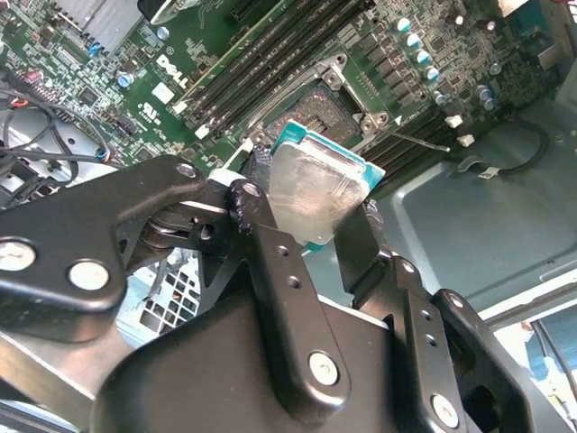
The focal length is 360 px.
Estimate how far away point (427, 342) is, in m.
0.083
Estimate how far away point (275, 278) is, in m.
0.076
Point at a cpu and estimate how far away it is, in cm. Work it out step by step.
Location: (315, 193)
Opposite edges: (270, 167), (351, 211)
Size in pixels = √((351 - 270)² + (211 - 167)²) = 92 px
Actual size ≈ 3.9 cm
Distance from the camera = focal length · actual size / size in pixels = 360 · 3.9 / 92 = 15.3 cm
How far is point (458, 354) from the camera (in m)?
0.102
